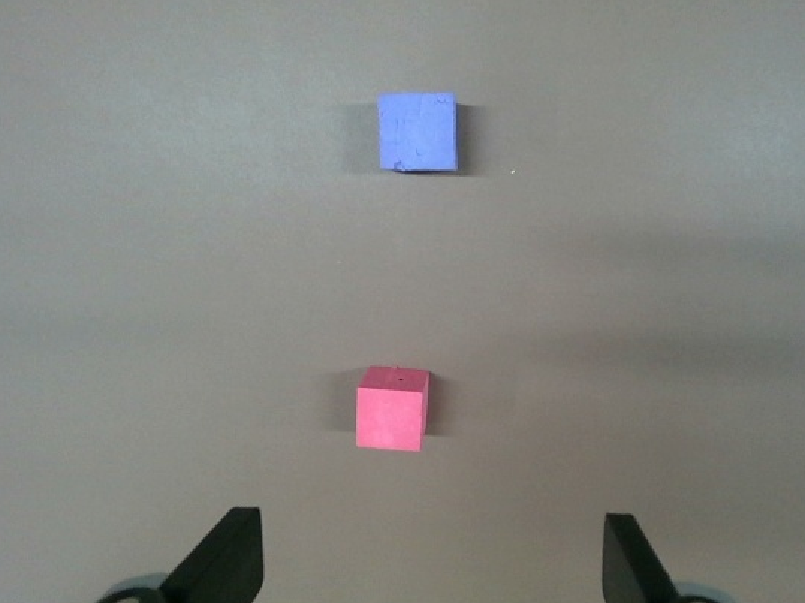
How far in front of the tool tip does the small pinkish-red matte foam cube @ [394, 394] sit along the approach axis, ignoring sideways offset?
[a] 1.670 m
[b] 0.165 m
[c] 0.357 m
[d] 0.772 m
[c]
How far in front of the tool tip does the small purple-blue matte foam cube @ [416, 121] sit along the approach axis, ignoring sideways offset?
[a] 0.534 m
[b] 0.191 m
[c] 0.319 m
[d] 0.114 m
[c]
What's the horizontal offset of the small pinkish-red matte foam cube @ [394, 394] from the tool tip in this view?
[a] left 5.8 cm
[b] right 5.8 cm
[a]
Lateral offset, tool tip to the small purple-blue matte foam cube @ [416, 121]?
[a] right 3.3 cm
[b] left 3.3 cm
[b]
